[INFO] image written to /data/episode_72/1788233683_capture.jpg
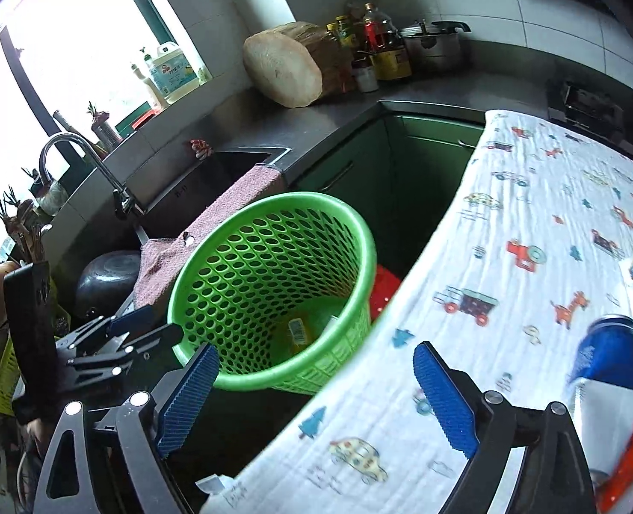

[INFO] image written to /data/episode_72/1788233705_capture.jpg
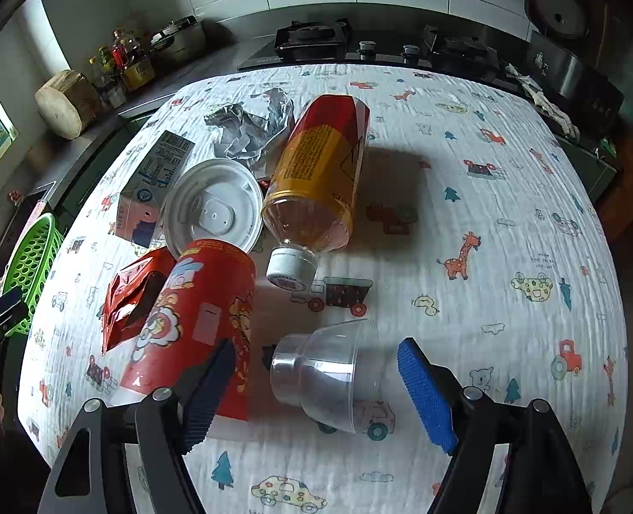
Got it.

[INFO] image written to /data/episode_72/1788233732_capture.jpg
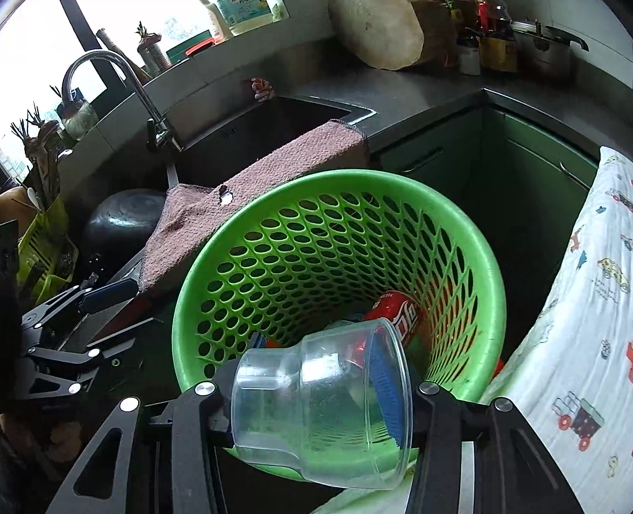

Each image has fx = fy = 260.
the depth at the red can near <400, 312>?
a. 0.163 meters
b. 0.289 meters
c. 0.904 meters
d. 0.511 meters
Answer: b
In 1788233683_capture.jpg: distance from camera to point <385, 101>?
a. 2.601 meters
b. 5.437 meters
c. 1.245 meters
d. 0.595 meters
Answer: d
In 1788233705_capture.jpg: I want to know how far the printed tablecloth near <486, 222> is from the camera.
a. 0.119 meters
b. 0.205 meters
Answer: b
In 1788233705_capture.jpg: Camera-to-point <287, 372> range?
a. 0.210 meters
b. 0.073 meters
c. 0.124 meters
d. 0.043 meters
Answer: c
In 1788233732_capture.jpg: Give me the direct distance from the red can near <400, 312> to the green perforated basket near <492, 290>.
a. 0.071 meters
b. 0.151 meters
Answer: b
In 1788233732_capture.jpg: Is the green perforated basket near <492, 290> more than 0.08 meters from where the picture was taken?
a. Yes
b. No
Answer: a
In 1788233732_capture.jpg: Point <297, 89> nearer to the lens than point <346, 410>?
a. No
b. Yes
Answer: a
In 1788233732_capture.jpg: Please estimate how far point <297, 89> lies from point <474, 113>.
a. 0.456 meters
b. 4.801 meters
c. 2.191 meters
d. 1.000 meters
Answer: a
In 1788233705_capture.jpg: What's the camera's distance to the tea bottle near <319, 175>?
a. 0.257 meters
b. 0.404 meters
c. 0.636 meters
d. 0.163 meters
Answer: d
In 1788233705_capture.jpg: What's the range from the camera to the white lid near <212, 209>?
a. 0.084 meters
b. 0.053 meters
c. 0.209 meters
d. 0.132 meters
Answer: c
